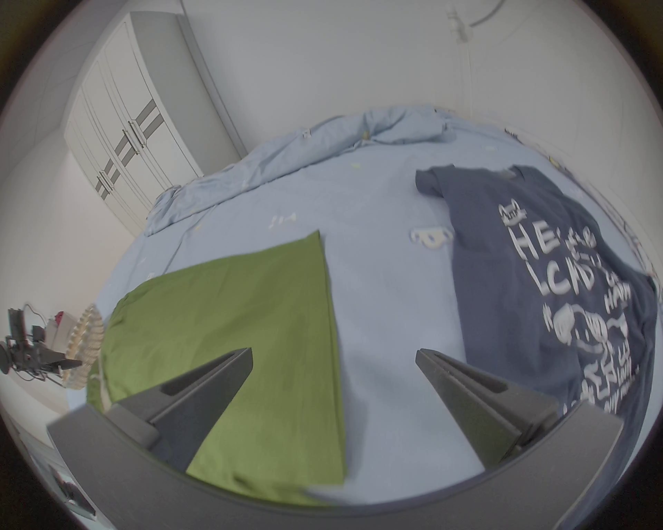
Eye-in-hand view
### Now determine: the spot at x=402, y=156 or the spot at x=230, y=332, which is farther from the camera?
spot at x=402, y=156

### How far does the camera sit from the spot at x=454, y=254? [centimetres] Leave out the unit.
15.2

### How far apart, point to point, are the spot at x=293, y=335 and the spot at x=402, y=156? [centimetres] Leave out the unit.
42.1

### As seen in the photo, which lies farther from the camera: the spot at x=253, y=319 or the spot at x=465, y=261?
spot at x=253, y=319

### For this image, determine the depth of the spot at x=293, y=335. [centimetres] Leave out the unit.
14.6

